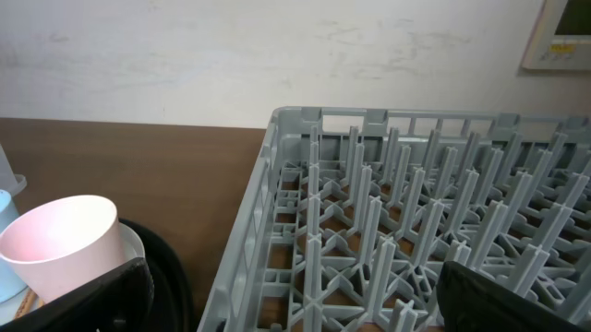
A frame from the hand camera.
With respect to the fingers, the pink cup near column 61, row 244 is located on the left.
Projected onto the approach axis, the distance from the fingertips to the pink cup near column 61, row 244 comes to 13.3 centimetres.
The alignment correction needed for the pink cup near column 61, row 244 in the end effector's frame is 20.2 centimetres to the left and 9.9 centimetres down.
